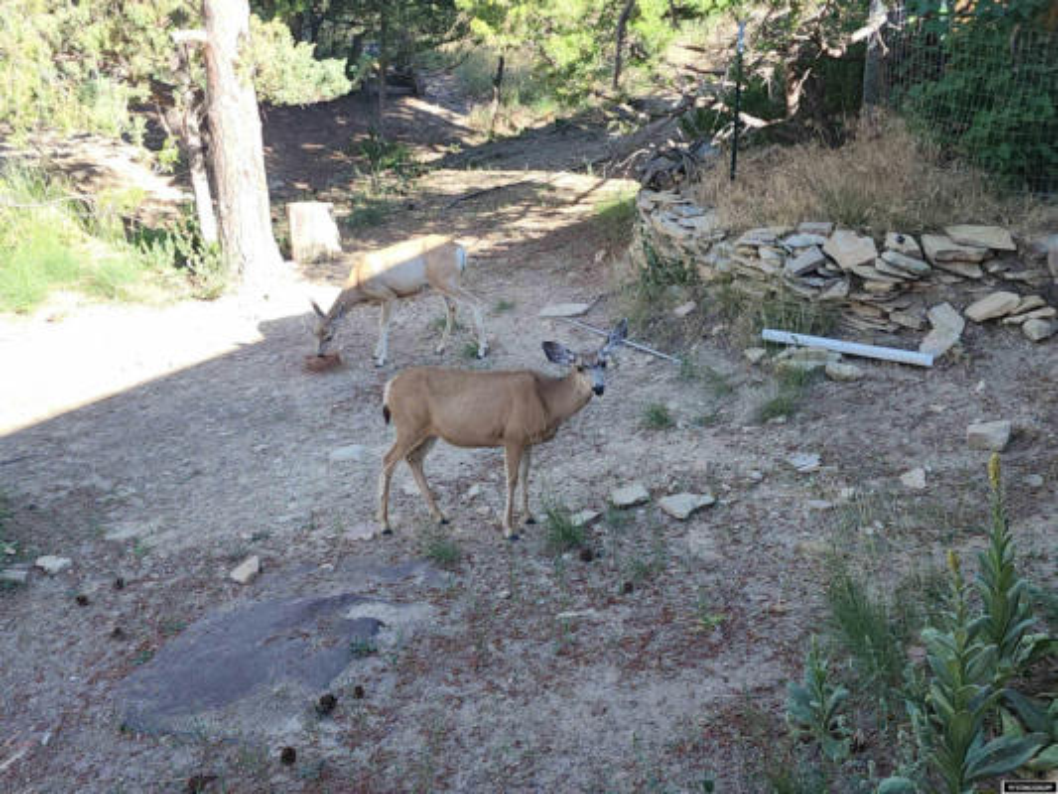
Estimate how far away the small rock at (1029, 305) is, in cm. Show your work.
Opposite edges: (1013, 312), (1045, 301)
Actual size: about 27.8 cm
Size in pixels = sqrt((1045 - 1013)^2 + (312 - 301)^2) = 34 px
Focal length: about 920 px
Distance = focal length * actual size / size in pixels = 920 * 27.8 / 34 = 752.2 cm
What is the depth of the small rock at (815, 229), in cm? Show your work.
Opposite edges: (796, 225), (833, 230)
Actual size: about 34.7 cm
Size in pixels = sqrt((833 - 796)^2 + (230 - 225)^2) = 37 px
Distance = focal length * actual size / size in pixels = 920 * 34.7 / 37 = 862.8 cm
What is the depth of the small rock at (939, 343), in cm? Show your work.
Opposite edges: (926, 353), (952, 329)
Actual size: about 29.4 cm
Size in pixels = sqrt((952 - 926)^2 + (353 - 329)^2) = 35 px
Distance = focal length * actual size / size in pixels = 920 * 29.4 / 35 = 772.8 cm
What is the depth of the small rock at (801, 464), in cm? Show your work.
Opposite edges: (785, 460), (821, 462)
Actual size: about 26.1 cm
Size in pixels = sqrt((821 - 785)^2 + (462 - 460)^2) = 36 px
Distance = focal length * actual size / size in pixels = 920 * 26.1 / 36 = 667.0 cm
